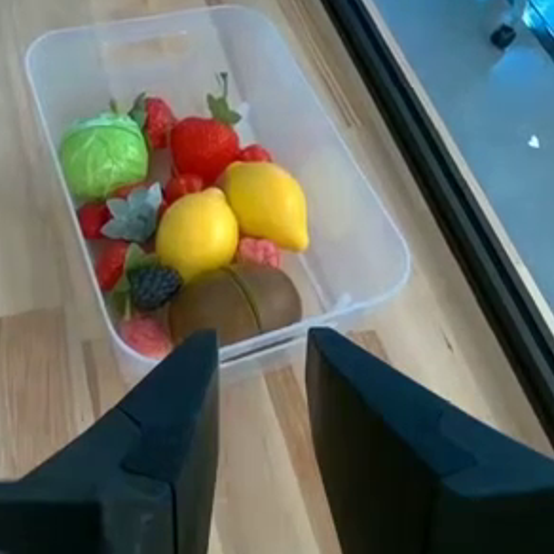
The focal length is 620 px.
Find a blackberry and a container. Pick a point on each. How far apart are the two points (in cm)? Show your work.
Blackberry: pixel (156, 283), depth ≈ 31.0 cm
Container: pixel (160, 55), depth ≈ 40.0 cm
Offset across the image ≈ 14.3 cm
Depth offset = 40.0 − 31.0 = 9.0 cm
Total distance = √(offset across the image² + depth offset²) = √(14.3² + 9.0²) = 16.9 cm
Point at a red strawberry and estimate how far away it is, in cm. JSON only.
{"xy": [93, 215], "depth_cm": 34.0}
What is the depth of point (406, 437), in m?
0.07
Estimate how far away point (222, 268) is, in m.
0.32
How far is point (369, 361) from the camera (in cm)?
9.0
